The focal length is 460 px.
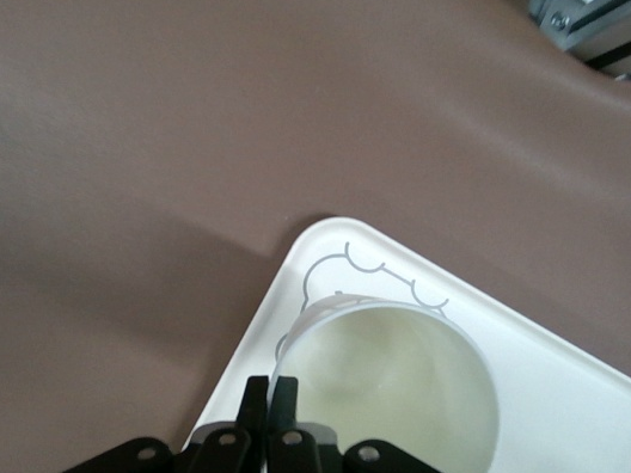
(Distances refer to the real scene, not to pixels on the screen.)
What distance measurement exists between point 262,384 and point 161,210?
5.80 inches

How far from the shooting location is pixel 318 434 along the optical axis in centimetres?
13.1

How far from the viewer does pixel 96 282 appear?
10.11 inches

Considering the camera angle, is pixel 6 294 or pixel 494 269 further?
pixel 494 269

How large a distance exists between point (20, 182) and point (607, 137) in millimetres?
373

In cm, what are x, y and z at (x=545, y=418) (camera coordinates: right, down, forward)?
(15.4, 12.2, 31.0)

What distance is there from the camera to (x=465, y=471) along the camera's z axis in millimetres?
165

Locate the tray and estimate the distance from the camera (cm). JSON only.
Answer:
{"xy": [584, 431], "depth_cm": 31.6}

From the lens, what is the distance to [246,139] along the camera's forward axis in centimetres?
27.4

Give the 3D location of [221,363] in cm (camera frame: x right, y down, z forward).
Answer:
(-5.6, 7.5, 27.1)

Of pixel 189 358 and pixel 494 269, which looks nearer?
pixel 189 358

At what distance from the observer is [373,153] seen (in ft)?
0.952

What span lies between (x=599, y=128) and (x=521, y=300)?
13.1 centimetres

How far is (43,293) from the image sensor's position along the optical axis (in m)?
0.251

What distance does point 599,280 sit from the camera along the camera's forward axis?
32.3 centimetres

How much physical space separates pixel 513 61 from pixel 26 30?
0.968ft

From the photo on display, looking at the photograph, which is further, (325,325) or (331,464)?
(325,325)

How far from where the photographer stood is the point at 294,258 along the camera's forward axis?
0.272 metres
